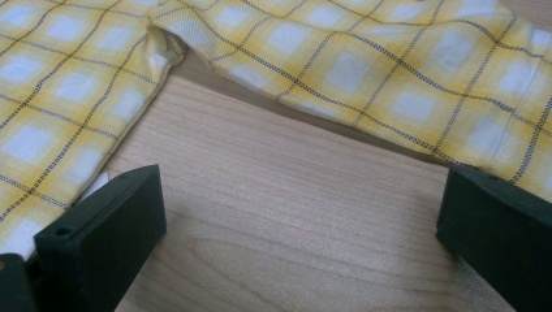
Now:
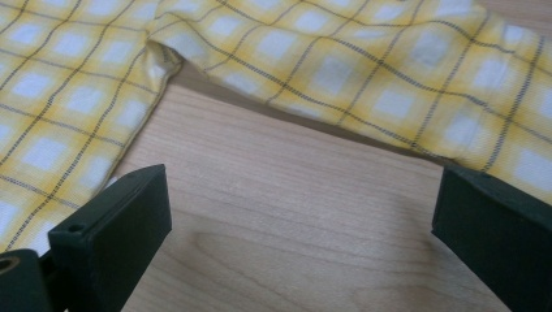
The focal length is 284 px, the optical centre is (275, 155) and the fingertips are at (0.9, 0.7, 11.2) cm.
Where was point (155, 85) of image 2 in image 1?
[155, 74]
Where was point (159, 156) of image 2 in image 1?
[155, 152]
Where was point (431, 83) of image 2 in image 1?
[453, 86]
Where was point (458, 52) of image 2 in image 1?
[483, 54]
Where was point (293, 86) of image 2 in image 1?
[305, 82]
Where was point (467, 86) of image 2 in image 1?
[493, 90]
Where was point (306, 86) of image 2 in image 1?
[319, 83]
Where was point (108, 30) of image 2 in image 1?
[107, 15]
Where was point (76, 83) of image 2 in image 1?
[68, 69]
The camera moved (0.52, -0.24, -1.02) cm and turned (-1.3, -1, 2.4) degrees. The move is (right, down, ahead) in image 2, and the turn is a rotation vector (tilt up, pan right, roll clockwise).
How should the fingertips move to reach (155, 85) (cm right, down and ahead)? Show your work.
Match in image 1: (155, 74)
Lens distortion: small
Corrected for the turn = (155, 74) rotated by (1.3, 1, -2.4) degrees = (157, 73)
Shift in y = 73 - 85 = -12 px
Pixels from centre = 73 - 155 = -82 px
Depth = (focal length × move down - pixels from centre × move ahead) / shift = (284 × (-0.24) - (-82) × (-1.02)) / (-12) = (-68.16 - 83.64) / (-12) = -151.8 / (-12) = 12.7 cm
Right of the camera = (x - centre x) × depth / focal length = (155 - 275) × 12.7 / 284 = -5.4 cm
Down from the camera = (y - centre y) × depth / focal length = (85 - 155) × 12.7 / 284 = -3.1 cm
From the fingertips = (right, down, depth) - fingertips = (-5.4, -3.1, 12.7) - (0.9, 0.7, 11.2) = (-6.3, -3.8, 1.5) cm
Would the fingertips close on that exact spot? no
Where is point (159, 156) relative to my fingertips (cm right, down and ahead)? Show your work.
Match in image 1: (155, 152)
Lens distortion: small
Corrected for the turn = (155, 152) rotated by (1.3, 1, -2.4) degrees = (161, 150)
Shift in y = 150 - 156 = -6 px, too small to triangulate
Depth by eye ≈ 11.9 cm
Right of the camera = (x - centre x) × depth / focal length = (159 - 275) × 11.9 / 284 = -4.9 cm
Down from the camera = (y - centre y) × depth / focal length = (156 - 155) × 11.9 / 284 = 0.0 cm
From the fingertips = (right, down, depth) - fingertips = (-4.9, 0.0, 11.9) - (0.9, 0.7, 11.2) = (-5.8, -0.7, 0.7) cm
Would the fingertips close on that exact spot? no
